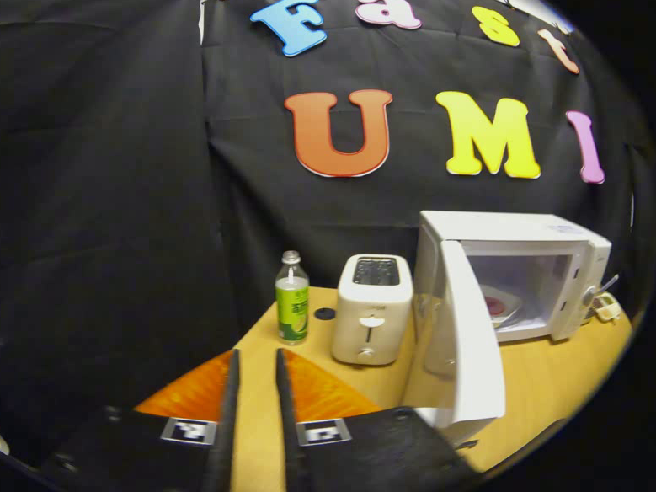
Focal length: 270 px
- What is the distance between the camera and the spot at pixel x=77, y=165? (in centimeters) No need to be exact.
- It's 36 cm away.
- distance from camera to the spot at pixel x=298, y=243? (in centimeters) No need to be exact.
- Estimated at 77 cm.
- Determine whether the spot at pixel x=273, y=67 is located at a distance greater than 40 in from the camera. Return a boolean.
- false
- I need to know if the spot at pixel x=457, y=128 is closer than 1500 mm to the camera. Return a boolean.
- true
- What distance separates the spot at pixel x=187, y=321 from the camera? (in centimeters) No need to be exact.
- Estimated at 68 cm.
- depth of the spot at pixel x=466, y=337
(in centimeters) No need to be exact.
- I'd say 16 cm.
